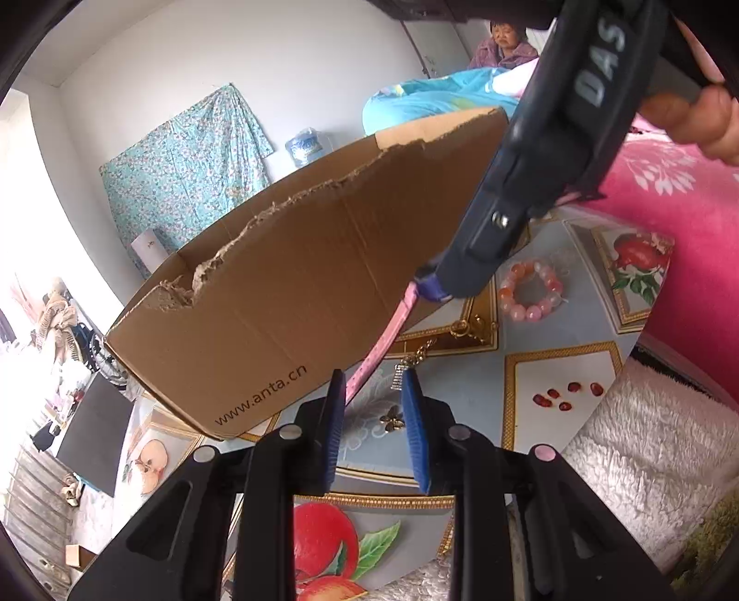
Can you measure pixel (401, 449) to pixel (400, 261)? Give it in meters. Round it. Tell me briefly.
Close to 0.10 metres.
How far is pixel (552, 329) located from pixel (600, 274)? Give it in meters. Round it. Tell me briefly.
Straight line: 0.07 metres.
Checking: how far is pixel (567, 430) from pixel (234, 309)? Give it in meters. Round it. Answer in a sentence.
They're about 0.18 metres apart.
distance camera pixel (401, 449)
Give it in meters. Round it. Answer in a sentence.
I'd estimate 0.13 metres.
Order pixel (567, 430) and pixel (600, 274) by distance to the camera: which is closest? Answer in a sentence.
Pixel (567, 430) is closer.
